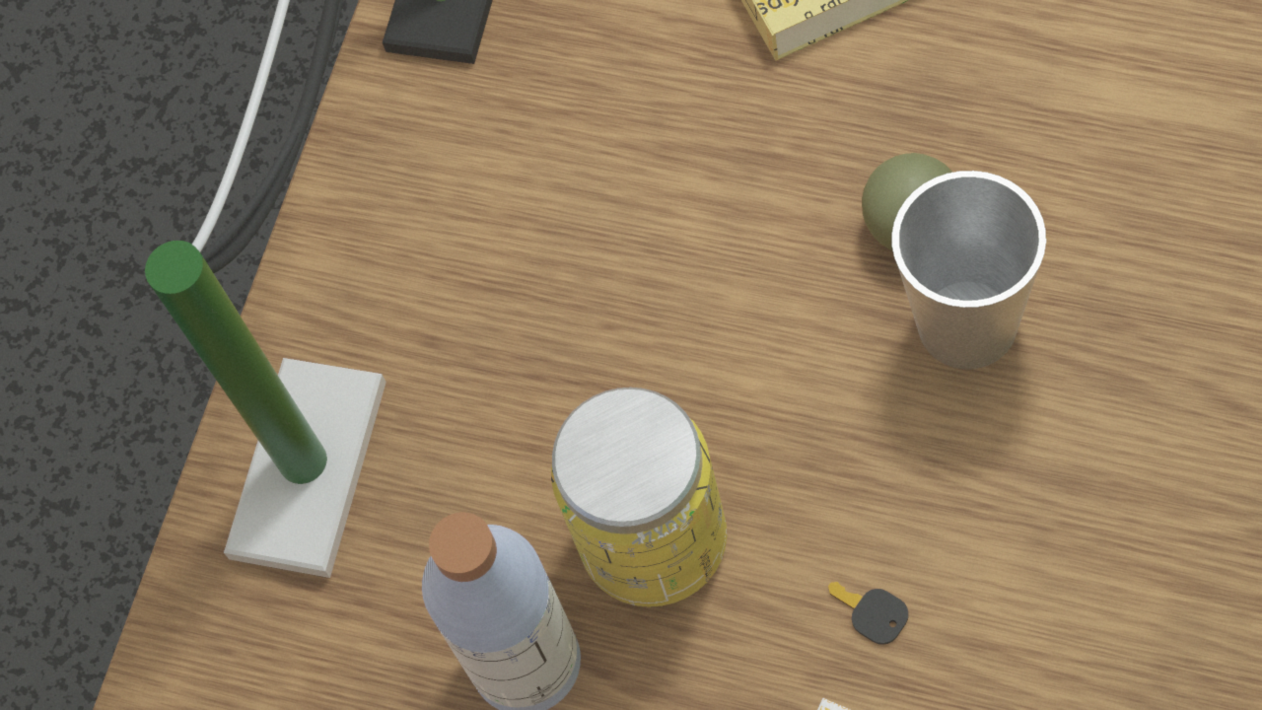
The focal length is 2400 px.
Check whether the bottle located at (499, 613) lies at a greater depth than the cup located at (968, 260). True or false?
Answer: False
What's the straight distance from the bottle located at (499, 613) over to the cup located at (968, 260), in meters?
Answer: distance from the bottle located at (499, 613) to the cup located at (968, 260) is roughly 0.35 m
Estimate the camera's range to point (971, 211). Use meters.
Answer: Measured from the camera, point (971, 211) is 1.28 m away.
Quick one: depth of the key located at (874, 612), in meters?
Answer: The photo places the key located at (874, 612) at a depth of 1.27 m.
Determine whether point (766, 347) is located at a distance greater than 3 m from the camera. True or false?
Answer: False
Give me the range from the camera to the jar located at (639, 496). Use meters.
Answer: From the lens, the jar located at (639, 496) is about 1.18 m away.
